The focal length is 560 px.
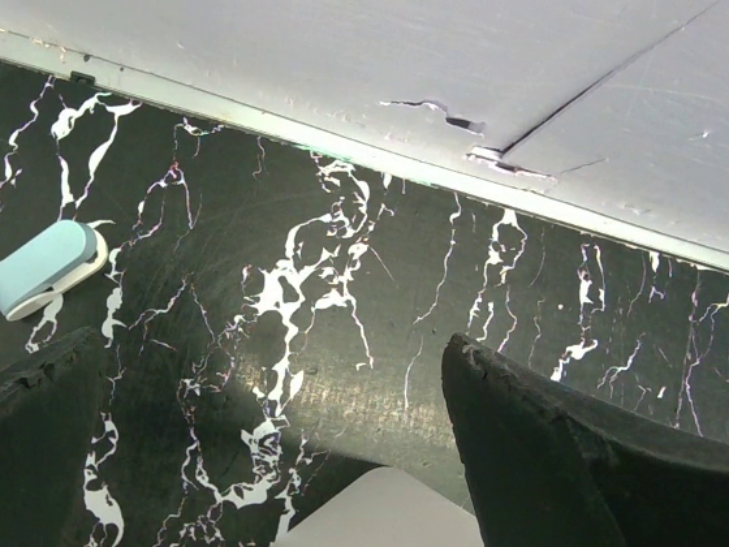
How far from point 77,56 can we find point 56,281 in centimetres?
15.4

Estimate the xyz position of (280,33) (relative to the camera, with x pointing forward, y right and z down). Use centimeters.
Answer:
(28.7, -4.4, -12.4)

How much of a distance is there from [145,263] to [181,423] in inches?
3.73

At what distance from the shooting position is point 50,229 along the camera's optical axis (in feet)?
0.874

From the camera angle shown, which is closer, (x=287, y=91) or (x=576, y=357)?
(x=287, y=91)

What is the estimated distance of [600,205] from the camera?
396 mm

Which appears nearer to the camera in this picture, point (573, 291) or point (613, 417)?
point (613, 417)

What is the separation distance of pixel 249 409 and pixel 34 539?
0.228m

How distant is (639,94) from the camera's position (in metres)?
0.291

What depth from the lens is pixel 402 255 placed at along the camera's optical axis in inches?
14.06

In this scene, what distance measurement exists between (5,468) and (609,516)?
0.092 m

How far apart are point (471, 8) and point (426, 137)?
0.363 ft

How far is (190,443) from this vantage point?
1.011 ft

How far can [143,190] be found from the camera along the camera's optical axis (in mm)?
320

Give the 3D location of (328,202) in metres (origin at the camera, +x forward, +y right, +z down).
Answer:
(0.349, -0.023, -0.044)

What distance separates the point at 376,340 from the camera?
0.345 meters

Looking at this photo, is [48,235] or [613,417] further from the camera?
[48,235]

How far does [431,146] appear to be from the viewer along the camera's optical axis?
0.367m

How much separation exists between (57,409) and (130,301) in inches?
8.62

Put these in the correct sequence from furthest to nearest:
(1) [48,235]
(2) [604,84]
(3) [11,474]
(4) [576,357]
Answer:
(4) [576,357], (2) [604,84], (1) [48,235], (3) [11,474]

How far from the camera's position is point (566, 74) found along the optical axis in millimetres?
287

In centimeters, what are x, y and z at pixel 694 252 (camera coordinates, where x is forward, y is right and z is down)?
(41.2, 21.9, -1.5)

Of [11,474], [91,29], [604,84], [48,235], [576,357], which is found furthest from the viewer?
[576,357]
